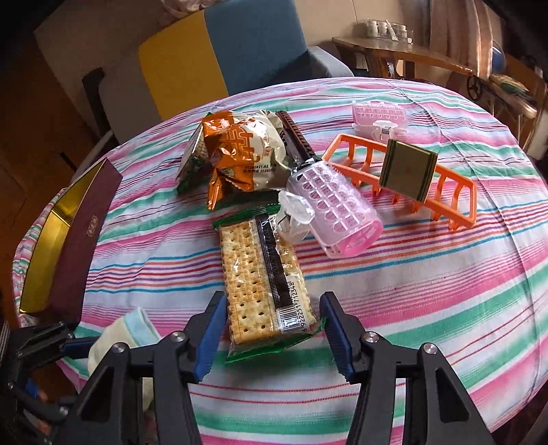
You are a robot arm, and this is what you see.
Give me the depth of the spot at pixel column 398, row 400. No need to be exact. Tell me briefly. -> About 8 cm from the camera.
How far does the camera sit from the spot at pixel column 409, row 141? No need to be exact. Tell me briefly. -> Roughly 18 cm.
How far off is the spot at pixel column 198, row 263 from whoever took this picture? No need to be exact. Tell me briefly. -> About 16 cm.
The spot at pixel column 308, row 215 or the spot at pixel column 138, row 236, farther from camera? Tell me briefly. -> It would be the spot at pixel column 138, row 236.
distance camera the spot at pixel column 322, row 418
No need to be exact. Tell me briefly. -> I'd say 8 cm.
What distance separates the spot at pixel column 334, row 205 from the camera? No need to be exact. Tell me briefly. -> I'd say 12 cm.
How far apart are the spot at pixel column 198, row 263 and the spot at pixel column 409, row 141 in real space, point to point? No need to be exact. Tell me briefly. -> Just about 25 cm.
